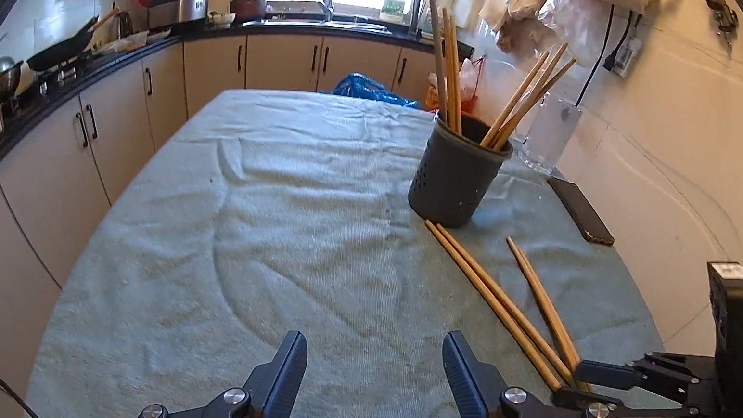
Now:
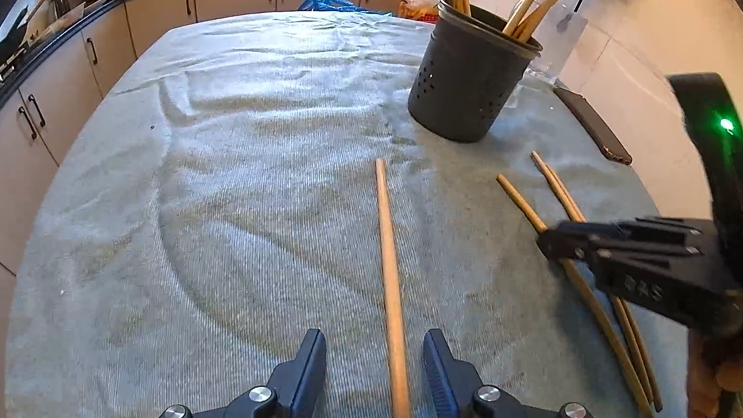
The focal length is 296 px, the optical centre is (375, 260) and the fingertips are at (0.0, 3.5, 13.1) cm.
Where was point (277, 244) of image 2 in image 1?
[297, 284]
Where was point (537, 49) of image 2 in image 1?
[509, 154]
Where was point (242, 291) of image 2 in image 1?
[268, 309]
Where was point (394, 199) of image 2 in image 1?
[384, 266]
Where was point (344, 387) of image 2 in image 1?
[326, 381]
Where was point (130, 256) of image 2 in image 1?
[188, 271]
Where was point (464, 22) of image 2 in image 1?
[449, 137]
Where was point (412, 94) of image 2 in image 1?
[411, 187]
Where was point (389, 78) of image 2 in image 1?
[398, 170]
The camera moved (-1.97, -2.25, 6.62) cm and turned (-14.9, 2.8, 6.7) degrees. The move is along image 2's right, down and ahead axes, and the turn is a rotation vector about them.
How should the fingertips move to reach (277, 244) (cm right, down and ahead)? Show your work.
Match in image 1: (297, 284)
Lens distortion: too large to triangulate
Depth ≈ 14.8 cm
Right of the camera ≈ -5.1 cm
Down from the camera ≈ -0.8 cm
Offset = (right, down, depth) − fingertips = (-5.1, -0.8, 14.8) − (0.0, 3.5, 13.1) = (-5.1, -4.3, 1.7) cm
If I closed now, would that point be between the fingertips? no
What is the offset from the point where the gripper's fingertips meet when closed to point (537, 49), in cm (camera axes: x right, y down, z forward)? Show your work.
Match in image 1: (509, 154)
Lens distortion: too large to triangulate
Depth ≈ 13.9 cm
Right of the camera ≈ 11.0 cm
Down from the camera ≈ -14.3 cm
Offset = (right, down, depth) − fingertips = (11.0, -14.3, 13.9) − (0.0, 3.5, 13.1) = (11.0, -17.8, 0.8) cm
If I closed now, would that point be between the fingertips? no
